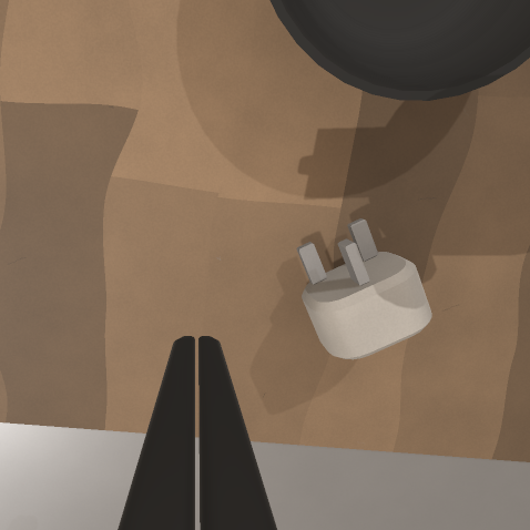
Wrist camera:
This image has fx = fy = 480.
In this wrist-cam shot, is the plug right of the fingers? (yes/no)
Yes

Where along the depth axis is the plug, counting from the camera? Reply in plain English.
The depth is 6.6 inches.

Current distance from fingertips to the surface at x=486, y=386? Reply in plain English.
The gap is 7.0 inches.

